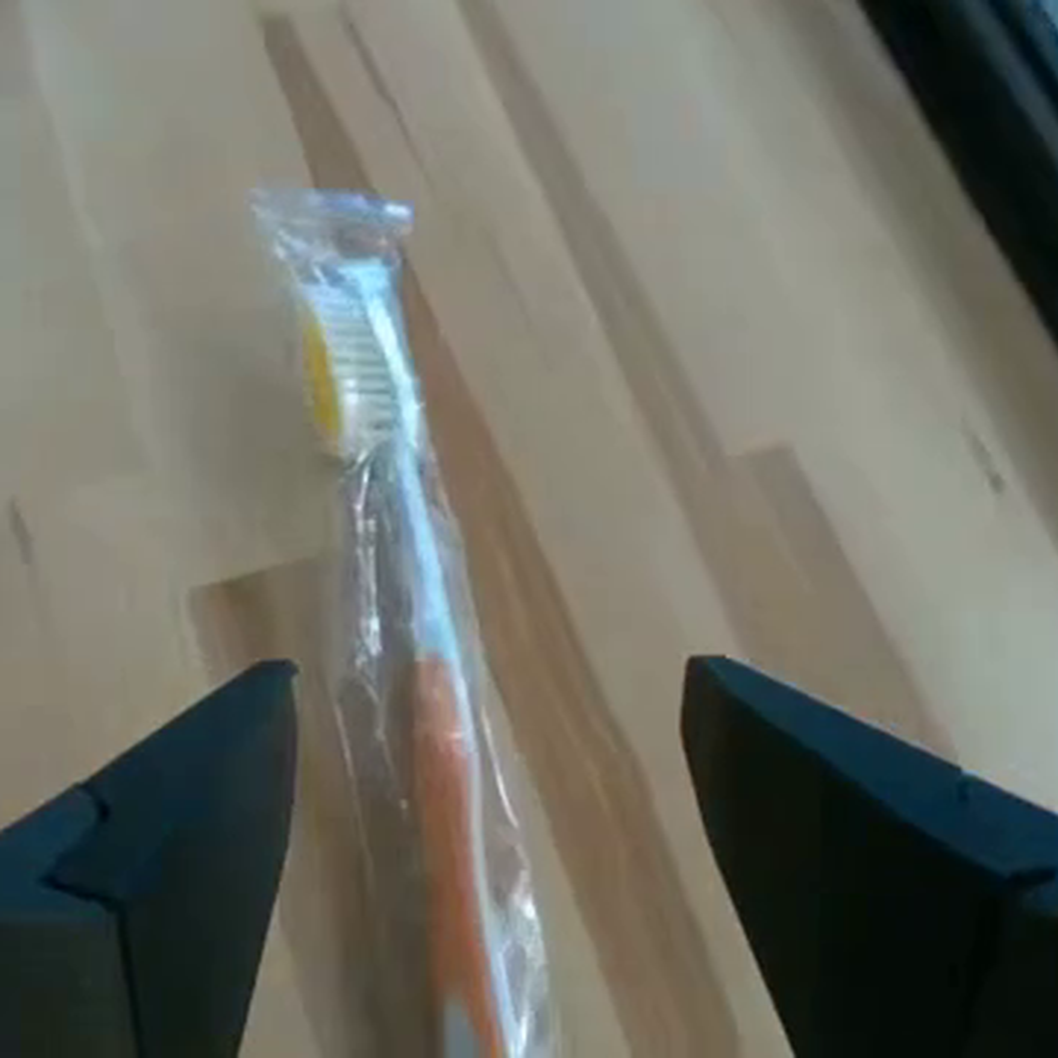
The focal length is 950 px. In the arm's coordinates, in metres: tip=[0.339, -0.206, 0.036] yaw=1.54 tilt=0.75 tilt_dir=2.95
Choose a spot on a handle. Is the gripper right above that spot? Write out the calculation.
Handle: pixel (445, 739)
Spot straight below the gripper: (443, 744)
Gap right in the picture ≈ 0.001 m
Gap up in the picture ≈ 0.001 m
Picture right, in the arm's axes = (cos(yaw), sin(yaw)) = (cos(1.54), sin(1.54)) = (0.031, 1.000)
Picture up, in the arm's axes = (-sin(yaw), cos(yaw)) = (-1.000, 0.031)
Move = gap right × picture right + gap up × picture up = 0.001 × (0.031, 1.000) + 0.001 × (-1.000, 0.031) = (-0.001, 0.001) m
Target = tip + move = (0.339, -0.206) + (-0.001, 0.001) = (0.338, -0.205) m
Distance to move = √((-0.001)² + 0.001²) = 0.001 m
Lined up (within 0.02 m)? 0.001 < 0.02, so yes
